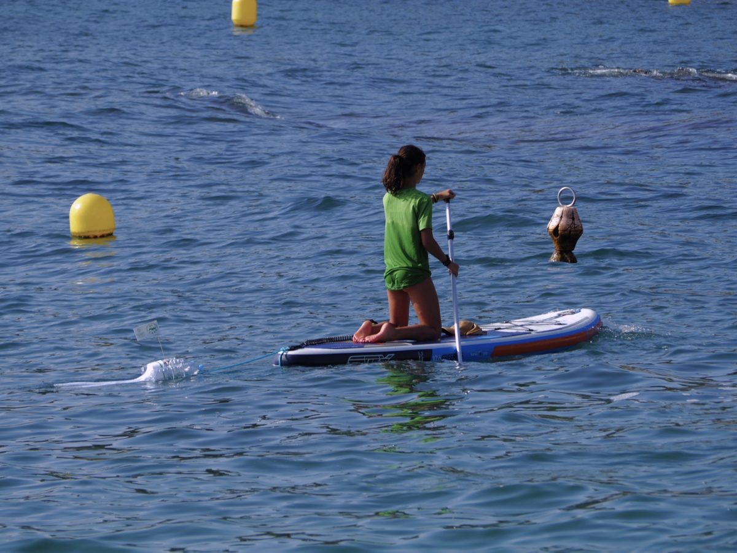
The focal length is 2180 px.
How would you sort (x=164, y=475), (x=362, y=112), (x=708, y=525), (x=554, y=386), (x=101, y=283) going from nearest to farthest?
(x=708, y=525) < (x=164, y=475) < (x=554, y=386) < (x=101, y=283) < (x=362, y=112)

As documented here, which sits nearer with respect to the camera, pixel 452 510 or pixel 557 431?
pixel 452 510

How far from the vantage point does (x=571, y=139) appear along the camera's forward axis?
1670 inches

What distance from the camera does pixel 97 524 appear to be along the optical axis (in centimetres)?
1210

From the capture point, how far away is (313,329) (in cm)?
2152

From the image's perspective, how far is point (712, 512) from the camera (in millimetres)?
11719

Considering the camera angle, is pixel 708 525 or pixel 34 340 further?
pixel 34 340

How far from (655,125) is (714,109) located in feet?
9.77

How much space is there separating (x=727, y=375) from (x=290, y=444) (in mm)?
4295

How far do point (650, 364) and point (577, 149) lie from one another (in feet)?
74.3

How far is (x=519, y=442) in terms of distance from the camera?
46.9 feet

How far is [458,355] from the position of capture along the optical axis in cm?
1828

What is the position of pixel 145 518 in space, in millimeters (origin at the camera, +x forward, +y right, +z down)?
(12234, -1248, 1355)

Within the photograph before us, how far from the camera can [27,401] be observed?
1727cm

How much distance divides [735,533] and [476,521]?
4.65 ft

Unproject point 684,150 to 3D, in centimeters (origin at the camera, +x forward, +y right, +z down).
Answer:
(3919, 568, -227)

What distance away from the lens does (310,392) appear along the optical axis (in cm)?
1712

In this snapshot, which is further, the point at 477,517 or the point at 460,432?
the point at 460,432

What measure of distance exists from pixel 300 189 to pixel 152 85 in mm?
19517

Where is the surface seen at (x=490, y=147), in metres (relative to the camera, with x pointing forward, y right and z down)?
(41.72, 2.33, -2.47)

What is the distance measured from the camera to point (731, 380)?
55.8 feet

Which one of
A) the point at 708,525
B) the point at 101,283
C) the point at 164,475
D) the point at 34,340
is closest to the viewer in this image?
the point at 708,525

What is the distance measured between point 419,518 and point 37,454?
369cm
